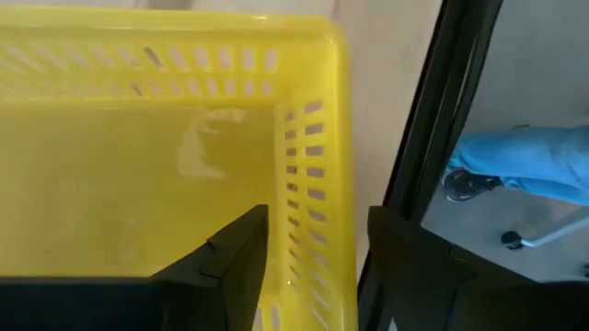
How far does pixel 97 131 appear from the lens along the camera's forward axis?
0.130 meters

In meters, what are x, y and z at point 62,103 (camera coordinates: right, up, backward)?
(-0.101, 0.028, -0.127)

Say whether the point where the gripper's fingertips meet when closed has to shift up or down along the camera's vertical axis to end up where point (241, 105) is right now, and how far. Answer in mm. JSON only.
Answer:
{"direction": "up", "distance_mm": 48}

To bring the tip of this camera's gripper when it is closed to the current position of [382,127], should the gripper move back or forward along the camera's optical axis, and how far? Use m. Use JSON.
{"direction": "forward", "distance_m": 0.040}

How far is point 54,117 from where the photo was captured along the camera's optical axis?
0.127 meters

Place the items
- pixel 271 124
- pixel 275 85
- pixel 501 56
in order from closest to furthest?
pixel 275 85
pixel 271 124
pixel 501 56

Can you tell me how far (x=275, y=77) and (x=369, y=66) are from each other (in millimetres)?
57

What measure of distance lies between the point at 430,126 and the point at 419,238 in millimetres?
93

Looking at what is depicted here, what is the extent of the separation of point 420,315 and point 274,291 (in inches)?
3.43

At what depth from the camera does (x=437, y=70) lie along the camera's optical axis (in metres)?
0.152

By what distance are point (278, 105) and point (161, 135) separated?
5.5 centimetres

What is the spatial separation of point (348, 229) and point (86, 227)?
0.117 meters

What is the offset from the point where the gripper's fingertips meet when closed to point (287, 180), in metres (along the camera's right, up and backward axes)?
(-0.014, 0.014, -0.025)

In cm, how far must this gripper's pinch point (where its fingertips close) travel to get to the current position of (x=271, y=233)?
4.3

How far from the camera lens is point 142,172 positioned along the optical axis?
0.439ft

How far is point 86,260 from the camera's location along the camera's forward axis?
132 mm

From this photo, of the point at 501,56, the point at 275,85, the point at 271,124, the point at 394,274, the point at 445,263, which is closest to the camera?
the point at 445,263

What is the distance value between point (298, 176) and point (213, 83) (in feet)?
0.164

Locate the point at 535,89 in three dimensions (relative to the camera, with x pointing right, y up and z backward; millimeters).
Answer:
(803, 266, -992)

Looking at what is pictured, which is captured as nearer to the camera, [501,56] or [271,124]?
[271,124]

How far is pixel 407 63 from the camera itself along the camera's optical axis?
0.492 ft

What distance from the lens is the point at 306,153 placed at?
0.370 feet

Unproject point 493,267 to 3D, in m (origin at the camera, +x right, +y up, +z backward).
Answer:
(0.042, -0.021, -0.063)

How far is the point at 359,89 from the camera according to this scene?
0.481 ft

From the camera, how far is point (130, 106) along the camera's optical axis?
0.131 metres

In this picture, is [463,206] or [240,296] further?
[463,206]

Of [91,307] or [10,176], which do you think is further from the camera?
[10,176]
